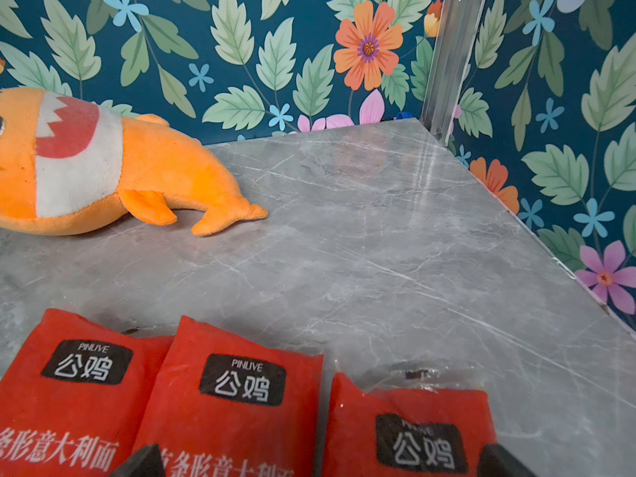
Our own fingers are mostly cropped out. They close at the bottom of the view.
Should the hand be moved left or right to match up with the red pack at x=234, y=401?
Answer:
Left
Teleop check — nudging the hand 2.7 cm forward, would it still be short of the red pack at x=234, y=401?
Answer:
Yes
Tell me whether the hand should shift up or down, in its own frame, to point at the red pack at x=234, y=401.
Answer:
Down
